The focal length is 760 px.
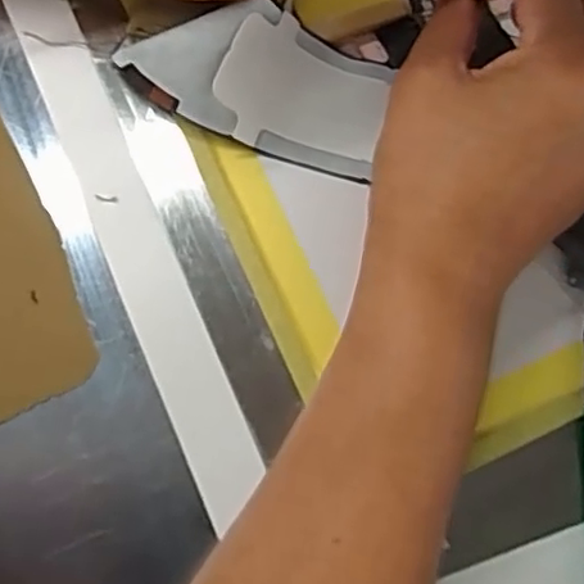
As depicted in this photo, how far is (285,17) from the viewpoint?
0.299 m

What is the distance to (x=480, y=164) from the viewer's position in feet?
0.774

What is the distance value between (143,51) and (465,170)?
140 mm

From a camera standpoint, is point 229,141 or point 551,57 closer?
point 551,57

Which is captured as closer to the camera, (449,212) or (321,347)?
(449,212)

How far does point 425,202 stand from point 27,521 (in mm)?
171

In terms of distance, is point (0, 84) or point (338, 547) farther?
point (0, 84)

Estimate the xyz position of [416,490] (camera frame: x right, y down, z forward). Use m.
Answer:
(0.035, 0.055, 0.218)

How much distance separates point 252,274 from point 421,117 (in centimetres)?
8.8

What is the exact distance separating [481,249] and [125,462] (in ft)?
0.466

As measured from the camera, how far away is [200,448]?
0.272 meters

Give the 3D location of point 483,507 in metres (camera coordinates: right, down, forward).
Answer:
(0.067, 0.075, 0.276)

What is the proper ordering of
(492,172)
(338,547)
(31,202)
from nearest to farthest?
(338,547) < (492,172) < (31,202)

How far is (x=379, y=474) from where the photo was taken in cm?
21.7

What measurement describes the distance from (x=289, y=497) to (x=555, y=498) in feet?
0.366

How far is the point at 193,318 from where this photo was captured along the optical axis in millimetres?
283

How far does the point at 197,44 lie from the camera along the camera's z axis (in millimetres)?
290

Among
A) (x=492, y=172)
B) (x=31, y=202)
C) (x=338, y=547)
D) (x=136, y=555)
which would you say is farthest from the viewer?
(x=31, y=202)

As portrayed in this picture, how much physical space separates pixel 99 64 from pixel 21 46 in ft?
0.110

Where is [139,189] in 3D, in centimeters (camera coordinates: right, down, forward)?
(-6.0, -4.1, 29.4)

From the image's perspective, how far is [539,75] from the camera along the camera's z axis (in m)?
0.229

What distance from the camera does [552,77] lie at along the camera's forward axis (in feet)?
0.745

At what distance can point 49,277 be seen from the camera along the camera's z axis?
0.282m
